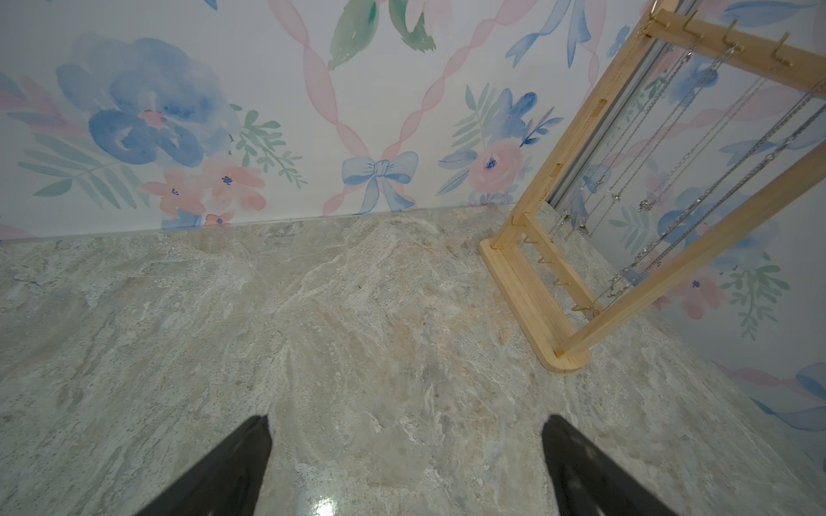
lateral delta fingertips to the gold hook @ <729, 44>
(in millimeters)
right by 280 mm
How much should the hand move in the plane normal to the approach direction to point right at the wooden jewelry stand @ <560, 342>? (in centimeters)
right by 23.0 cm; down by 20.7 cm
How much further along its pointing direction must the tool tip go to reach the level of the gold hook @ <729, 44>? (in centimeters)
24.1 cm
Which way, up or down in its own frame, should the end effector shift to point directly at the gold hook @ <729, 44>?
up
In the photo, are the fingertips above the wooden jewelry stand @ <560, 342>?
no
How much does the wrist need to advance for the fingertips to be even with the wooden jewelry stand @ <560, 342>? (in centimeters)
27.1 cm
